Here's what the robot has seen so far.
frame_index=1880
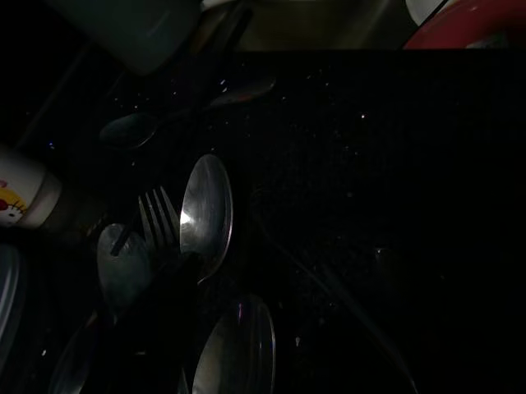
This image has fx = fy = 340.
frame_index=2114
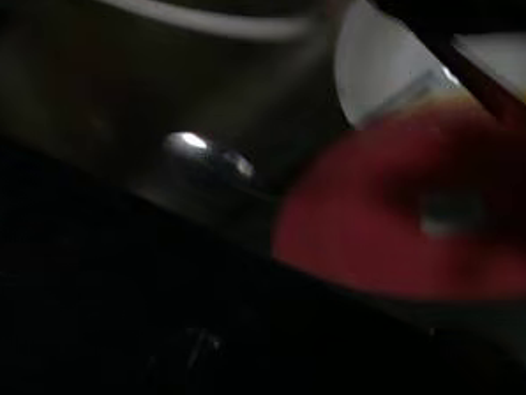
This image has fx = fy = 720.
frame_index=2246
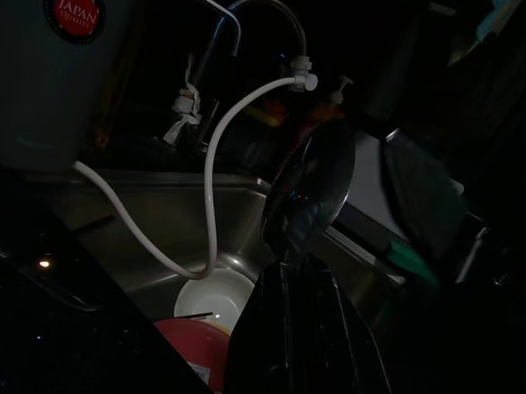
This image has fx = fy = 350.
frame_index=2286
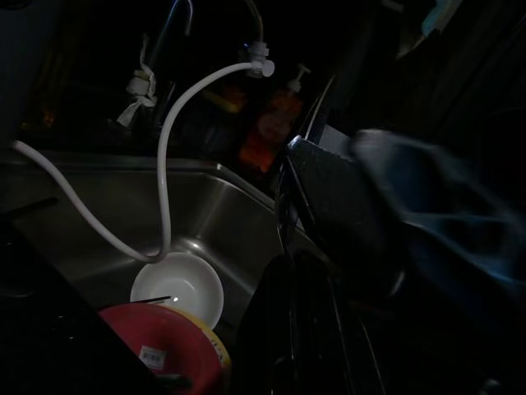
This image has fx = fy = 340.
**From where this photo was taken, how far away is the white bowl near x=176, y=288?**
55.2cm

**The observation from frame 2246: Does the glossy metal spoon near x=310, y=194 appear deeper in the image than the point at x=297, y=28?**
No

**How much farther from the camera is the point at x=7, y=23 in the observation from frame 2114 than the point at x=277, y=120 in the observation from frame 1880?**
18.7cm

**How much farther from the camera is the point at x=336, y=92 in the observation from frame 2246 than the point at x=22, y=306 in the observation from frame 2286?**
55.8cm

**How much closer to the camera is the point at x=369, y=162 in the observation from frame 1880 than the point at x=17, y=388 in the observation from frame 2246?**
2.7cm

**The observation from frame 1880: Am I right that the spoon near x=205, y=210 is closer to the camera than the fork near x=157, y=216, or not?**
Yes

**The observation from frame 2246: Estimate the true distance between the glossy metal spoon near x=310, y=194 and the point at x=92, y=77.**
29.3cm

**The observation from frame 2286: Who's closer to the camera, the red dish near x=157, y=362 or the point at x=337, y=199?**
The point at x=337, y=199

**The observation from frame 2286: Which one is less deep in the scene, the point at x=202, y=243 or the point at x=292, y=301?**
The point at x=292, y=301

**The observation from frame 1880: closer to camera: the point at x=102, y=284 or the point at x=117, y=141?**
The point at x=102, y=284

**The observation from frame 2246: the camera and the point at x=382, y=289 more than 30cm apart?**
Yes

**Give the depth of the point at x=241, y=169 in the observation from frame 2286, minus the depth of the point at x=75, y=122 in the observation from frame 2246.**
42.1cm

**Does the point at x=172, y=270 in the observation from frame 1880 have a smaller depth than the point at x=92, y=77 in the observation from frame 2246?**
Yes

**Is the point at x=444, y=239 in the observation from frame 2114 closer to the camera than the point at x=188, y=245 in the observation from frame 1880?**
No

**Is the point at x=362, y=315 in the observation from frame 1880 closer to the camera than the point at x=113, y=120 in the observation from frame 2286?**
Yes

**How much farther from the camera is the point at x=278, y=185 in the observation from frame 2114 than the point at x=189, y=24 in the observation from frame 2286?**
8.9cm

